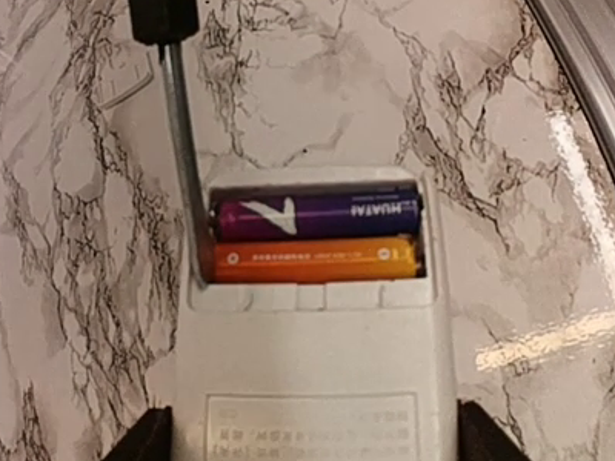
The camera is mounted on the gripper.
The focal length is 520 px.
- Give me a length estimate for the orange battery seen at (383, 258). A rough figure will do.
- 40mm
